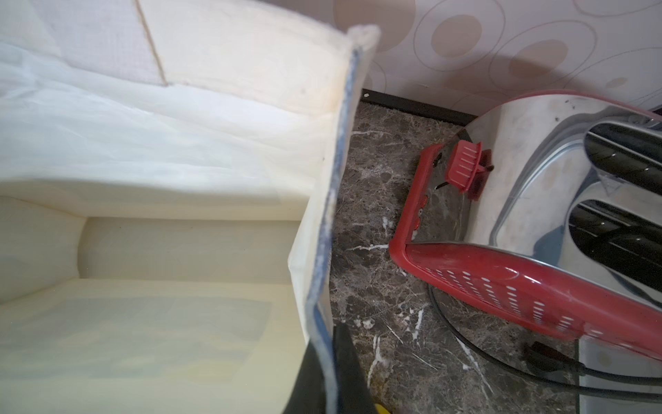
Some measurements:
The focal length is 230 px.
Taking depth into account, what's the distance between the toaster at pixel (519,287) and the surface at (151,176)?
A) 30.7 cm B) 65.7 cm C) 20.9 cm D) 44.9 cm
A
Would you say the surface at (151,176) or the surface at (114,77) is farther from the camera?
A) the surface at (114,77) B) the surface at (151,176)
B
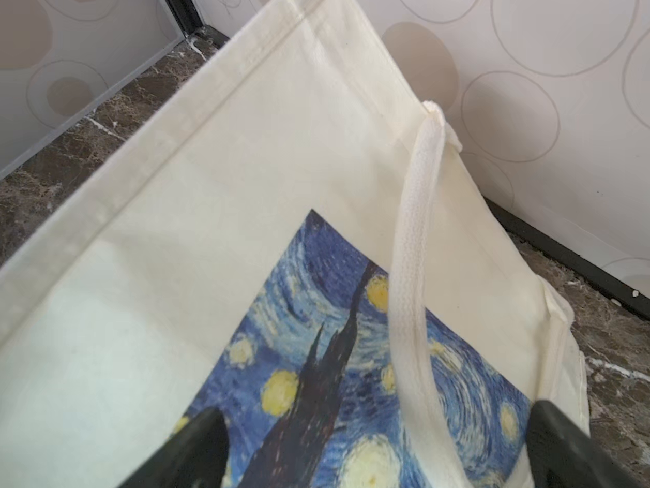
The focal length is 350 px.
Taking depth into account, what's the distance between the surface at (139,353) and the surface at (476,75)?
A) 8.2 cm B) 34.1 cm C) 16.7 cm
B
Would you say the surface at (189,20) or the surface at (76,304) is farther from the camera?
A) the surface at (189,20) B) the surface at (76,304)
A
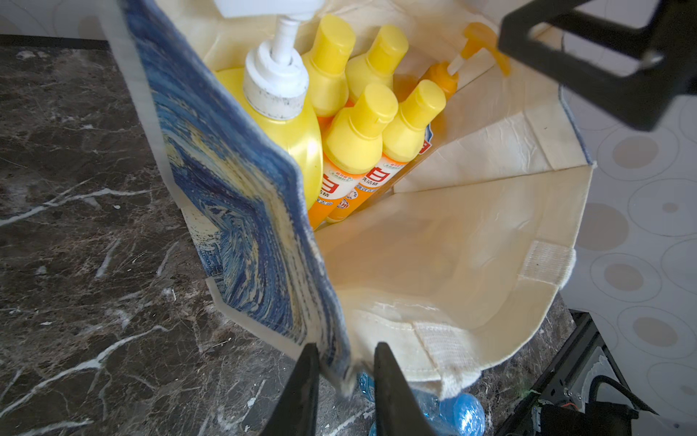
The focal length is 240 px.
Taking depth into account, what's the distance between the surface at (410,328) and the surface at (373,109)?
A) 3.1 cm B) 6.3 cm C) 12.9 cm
C
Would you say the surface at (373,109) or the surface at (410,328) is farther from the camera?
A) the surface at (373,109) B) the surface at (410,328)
A
